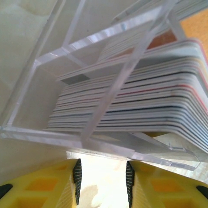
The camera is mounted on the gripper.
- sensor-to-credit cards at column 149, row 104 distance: 0.046 metres
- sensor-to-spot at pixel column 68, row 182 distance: 0.066 metres
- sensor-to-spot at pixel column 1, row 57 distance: 0.063 metres
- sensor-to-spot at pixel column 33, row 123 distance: 0.078 metres
